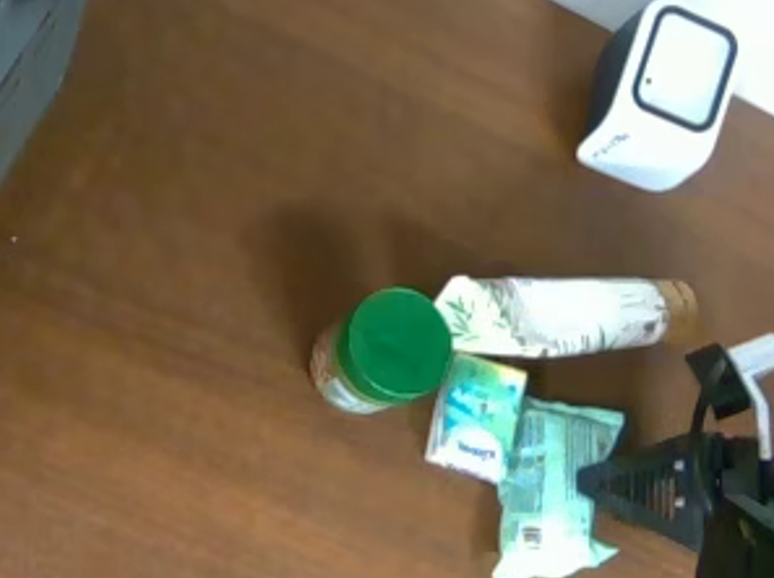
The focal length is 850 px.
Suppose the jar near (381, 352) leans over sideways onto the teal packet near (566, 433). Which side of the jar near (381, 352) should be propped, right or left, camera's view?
Right
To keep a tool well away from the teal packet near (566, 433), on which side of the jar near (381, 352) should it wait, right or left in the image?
Left
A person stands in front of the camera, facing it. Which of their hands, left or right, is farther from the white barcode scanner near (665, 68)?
Right
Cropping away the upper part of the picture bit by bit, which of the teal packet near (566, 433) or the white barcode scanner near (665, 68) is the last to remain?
The teal packet
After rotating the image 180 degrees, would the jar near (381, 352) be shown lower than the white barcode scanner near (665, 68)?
No
